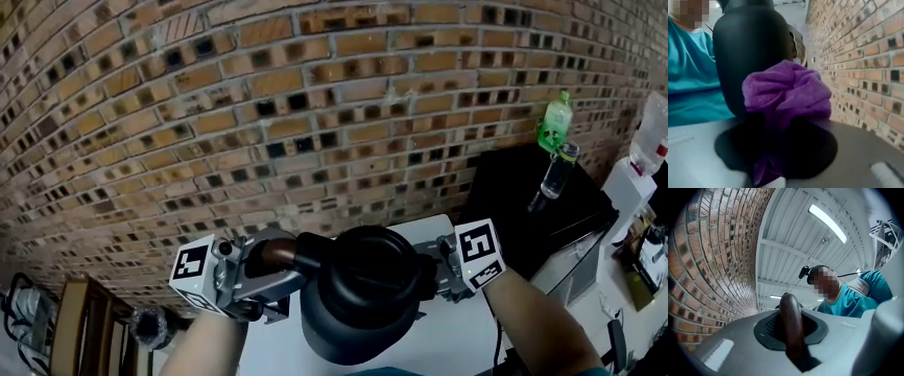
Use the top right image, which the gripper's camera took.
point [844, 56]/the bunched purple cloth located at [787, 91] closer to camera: The bunched purple cloth located at [787, 91].
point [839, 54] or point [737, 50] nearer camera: Point [737, 50].
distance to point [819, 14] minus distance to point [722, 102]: 62 cm.
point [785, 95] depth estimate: 10 cm.
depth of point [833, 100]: 96 cm.
